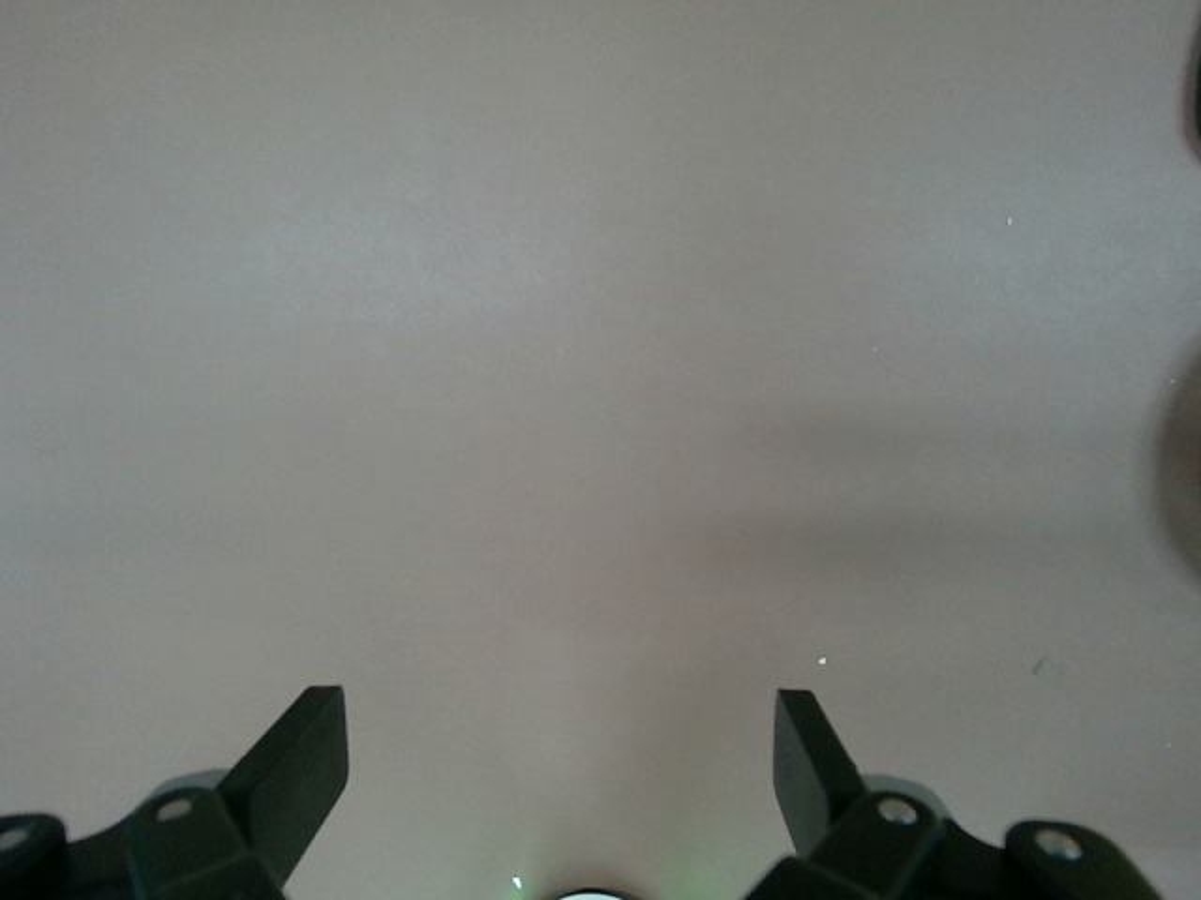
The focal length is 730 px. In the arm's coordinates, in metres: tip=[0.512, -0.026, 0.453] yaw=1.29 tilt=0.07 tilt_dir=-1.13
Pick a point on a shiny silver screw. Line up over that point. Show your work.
Shiny silver screw: at (1053, 842)
Spot straight below the gripper: (624, 457)
Gap right in the image ≈ 0.074 m
Gap up in the image ≈ 0.019 m (as if seen from straight overhead; perspective puts the point's pixel below the landing spot)
Image right, in the arm's axes = (cos(yaw), sin(yaw)) = (cos(1.29), sin(1.29)) = (0.277, 0.961)
Image up, in the arm's axes = (-sin(yaw), cos(yaw)) = (-0.961, 0.277)
Move = gap right × image right + gap up × image up = 0.074 × (0.277, 0.961) + 0.019 × (-0.961, 0.277) = (0.002, 0.076) m
New position = tip + move = (0.512, -0.026) + (0.002, 0.076) = (0.514, 0.050) m
Distance to move = √(0.002² + 0.076²) = 0.076 m
Already lined up (within 0.02 m)? 0.076 ≥ 0.02, so no
